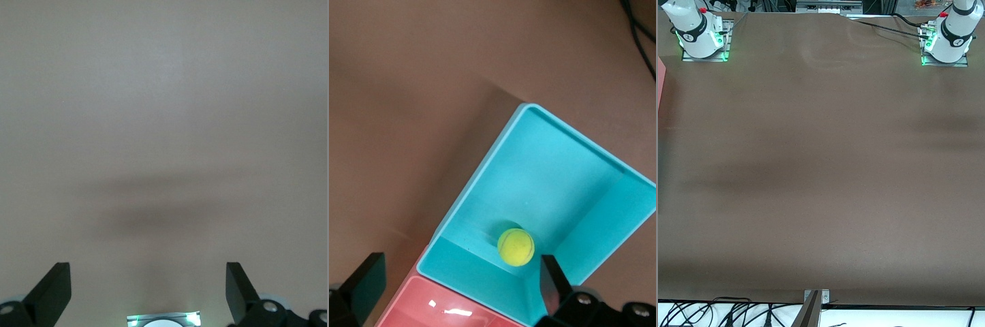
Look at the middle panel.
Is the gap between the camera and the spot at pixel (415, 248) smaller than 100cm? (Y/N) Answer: Y
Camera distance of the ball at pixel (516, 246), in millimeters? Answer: Roughly 452mm
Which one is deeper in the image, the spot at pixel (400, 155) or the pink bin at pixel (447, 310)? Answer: The pink bin at pixel (447, 310)
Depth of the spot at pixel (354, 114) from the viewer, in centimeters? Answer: Roughly 42.1cm
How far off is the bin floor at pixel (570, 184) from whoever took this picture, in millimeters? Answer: Roughly 471mm
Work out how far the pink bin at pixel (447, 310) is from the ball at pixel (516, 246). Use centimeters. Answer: Roughly 26.6cm
